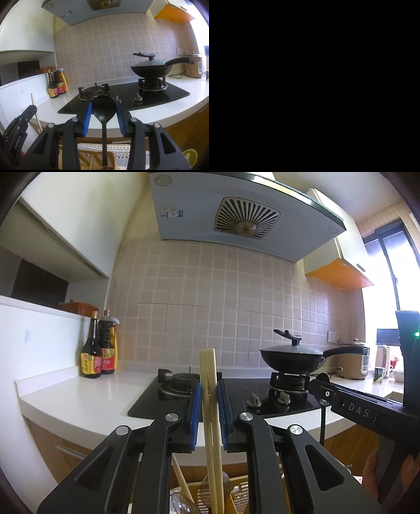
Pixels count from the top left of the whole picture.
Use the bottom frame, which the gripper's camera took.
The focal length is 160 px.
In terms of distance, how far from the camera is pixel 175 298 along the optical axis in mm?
800

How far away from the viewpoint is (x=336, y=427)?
0.278 meters

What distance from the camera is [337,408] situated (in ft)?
0.325

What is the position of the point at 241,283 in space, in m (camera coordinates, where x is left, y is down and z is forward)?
(-0.175, -0.354, 0.847)

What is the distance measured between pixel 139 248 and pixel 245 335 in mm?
802

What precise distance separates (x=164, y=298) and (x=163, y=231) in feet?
1.267

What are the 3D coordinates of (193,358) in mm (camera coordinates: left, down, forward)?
(86, 62, 823)

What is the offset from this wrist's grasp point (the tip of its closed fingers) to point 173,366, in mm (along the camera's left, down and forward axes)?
(184, 68, 671)

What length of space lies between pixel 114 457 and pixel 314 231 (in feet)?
3.213

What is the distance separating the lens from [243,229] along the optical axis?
2.076 feet

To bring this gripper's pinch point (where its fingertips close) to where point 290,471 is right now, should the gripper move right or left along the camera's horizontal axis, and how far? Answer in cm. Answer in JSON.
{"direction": "right", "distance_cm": 3.7}

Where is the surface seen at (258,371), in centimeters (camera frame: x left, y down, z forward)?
(-26.6, 13.5, 84.9)

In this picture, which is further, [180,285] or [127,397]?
[180,285]

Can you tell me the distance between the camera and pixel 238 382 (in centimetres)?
68.5

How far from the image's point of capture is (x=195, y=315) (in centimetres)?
81.8

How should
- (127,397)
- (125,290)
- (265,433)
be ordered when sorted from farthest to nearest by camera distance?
(125,290)
(127,397)
(265,433)

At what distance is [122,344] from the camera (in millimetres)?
768

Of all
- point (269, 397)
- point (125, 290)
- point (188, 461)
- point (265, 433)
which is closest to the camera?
point (265, 433)

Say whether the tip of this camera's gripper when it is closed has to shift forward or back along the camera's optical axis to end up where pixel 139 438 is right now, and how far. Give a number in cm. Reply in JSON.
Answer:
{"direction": "back", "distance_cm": 6.3}

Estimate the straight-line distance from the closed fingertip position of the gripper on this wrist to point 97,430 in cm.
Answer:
25.2

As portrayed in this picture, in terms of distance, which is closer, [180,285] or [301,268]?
[180,285]

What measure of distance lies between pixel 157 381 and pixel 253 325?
577mm

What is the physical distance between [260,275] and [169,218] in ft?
2.002

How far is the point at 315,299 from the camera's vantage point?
0.926 m

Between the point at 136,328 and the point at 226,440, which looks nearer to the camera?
the point at 226,440

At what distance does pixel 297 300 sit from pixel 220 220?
0.668 metres

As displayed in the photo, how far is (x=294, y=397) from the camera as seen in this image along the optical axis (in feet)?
1.572
